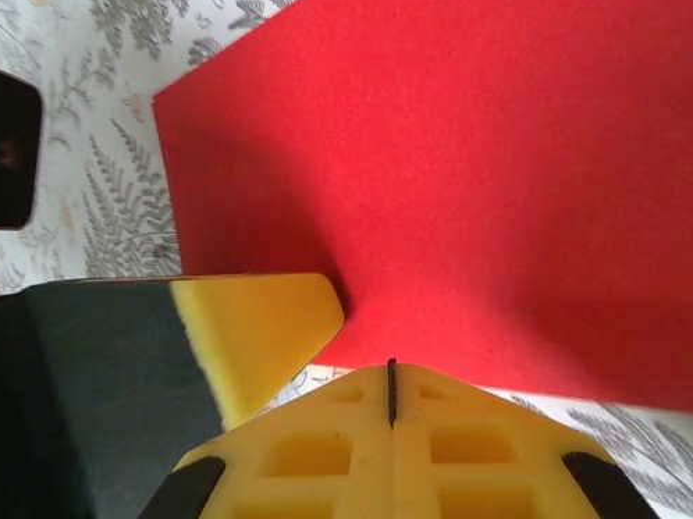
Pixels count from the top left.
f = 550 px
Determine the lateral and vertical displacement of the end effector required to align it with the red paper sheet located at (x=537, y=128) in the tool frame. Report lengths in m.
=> Translate 0.026m right and 0.040m up.
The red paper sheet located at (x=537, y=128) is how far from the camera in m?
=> It's 0.096m away.
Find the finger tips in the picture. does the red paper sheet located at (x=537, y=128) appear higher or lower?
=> The red paper sheet located at (x=537, y=128) is higher in the picture.
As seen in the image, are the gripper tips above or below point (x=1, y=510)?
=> In the image, the gripper tips are above point (x=1, y=510).
